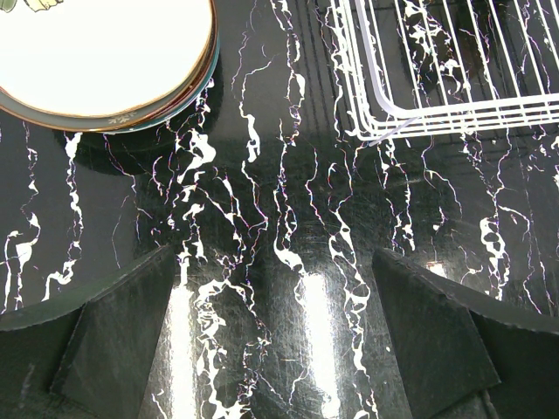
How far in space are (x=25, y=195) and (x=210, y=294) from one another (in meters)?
0.199

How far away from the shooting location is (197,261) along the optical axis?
1.060 ft

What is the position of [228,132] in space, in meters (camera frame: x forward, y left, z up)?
(0.351, 0.054, 0.083)

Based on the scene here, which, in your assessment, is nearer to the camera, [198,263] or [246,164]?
[198,263]

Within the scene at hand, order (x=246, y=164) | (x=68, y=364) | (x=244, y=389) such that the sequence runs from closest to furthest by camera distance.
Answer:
1. (x=68, y=364)
2. (x=244, y=389)
3. (x=246, y=164)

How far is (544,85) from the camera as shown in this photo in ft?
1.321

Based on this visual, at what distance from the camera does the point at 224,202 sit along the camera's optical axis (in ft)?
1.105

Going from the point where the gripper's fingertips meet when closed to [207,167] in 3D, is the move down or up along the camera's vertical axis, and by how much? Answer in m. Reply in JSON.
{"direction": "up", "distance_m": 0.065}

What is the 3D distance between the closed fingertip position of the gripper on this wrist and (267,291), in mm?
184

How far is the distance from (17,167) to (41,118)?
8.8 cm

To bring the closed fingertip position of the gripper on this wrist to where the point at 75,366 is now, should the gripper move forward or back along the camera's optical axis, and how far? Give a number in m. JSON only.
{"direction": "back", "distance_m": 0.073}

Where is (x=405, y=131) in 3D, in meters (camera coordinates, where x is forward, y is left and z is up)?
(0.369, -0.136, 0.089)

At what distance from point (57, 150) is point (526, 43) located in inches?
21.48

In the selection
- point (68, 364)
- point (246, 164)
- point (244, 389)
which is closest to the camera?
point (68, 364)

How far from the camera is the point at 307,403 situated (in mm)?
309

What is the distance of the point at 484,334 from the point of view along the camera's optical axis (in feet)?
0.235

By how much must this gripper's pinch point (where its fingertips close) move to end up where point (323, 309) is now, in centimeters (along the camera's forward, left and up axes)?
(17.7, -4.3, -7.4)

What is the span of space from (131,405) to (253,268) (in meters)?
0.224

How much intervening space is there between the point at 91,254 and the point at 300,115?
0.249 meters

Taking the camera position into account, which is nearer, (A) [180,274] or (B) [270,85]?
(A) [180,274]

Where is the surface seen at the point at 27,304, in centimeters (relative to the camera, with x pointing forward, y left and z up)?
(30.1, 22.7, -8.2)

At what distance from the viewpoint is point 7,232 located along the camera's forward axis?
0.311 m

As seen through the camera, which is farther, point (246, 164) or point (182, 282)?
point (246, 164)

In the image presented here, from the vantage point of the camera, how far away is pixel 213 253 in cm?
32.6

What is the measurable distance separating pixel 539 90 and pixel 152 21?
0.434 m

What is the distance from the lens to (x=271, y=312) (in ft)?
1.053

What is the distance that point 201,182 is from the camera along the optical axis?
33.8 centimetres
